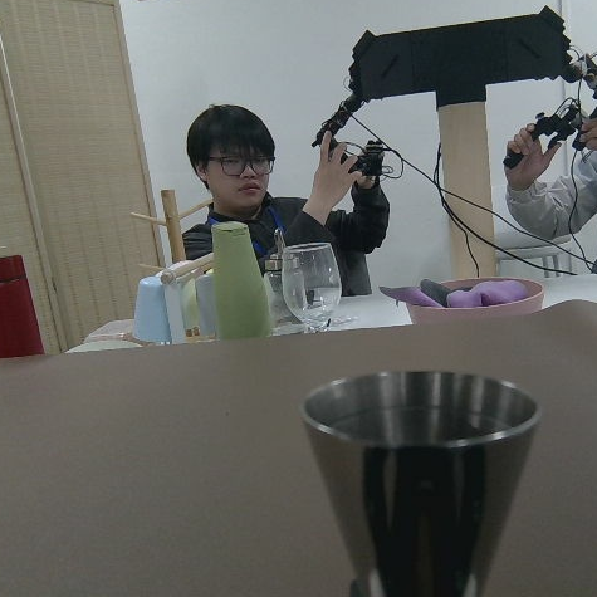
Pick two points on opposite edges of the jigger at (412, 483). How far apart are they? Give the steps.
Real span ≈ 5.3 cm
Opposite edges: (326, 483), (517, 483)
Span in pixels = 517 − 326 = 191 px
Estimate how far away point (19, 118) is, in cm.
174.1
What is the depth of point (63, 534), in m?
0.323
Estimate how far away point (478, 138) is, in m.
1.196
